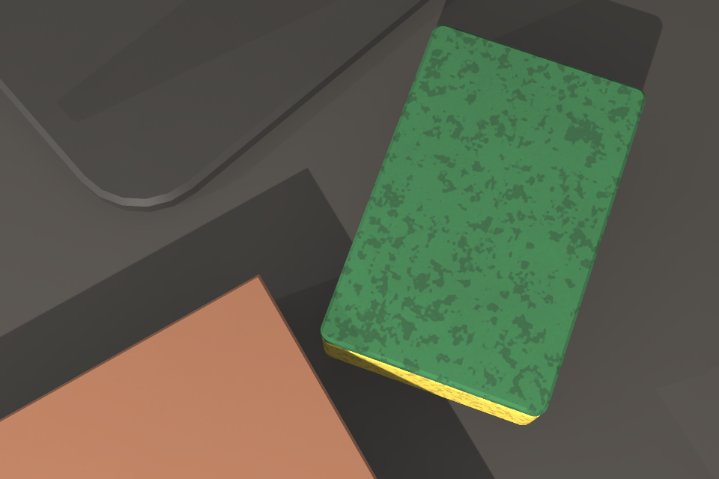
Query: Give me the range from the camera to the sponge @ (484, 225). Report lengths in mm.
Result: 337
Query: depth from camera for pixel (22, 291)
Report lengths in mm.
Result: 365
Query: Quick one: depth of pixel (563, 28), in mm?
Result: 388
